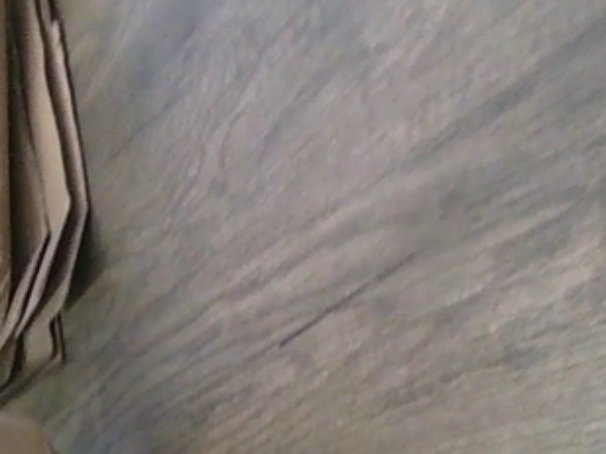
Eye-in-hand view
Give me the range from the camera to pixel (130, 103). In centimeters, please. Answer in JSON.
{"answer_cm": 40.0}
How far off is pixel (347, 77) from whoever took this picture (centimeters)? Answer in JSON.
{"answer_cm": 27.0}
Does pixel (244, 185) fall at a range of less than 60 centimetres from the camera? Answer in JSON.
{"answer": true}
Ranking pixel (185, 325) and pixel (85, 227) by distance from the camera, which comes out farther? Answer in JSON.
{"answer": "pixel (85, 227)"}
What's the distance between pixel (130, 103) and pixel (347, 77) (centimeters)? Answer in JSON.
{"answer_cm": 16.6}
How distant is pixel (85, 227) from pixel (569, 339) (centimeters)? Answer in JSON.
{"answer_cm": 30.4}
